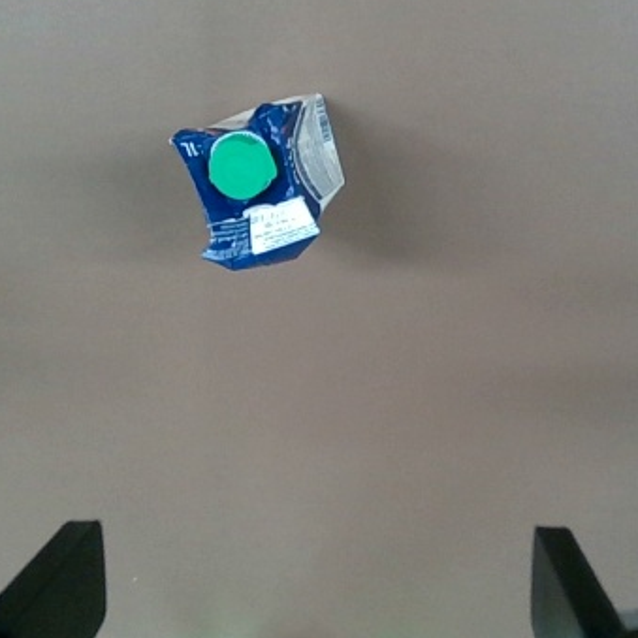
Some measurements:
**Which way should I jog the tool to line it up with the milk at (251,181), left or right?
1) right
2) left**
2

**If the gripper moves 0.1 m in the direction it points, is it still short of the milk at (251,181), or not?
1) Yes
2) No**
1

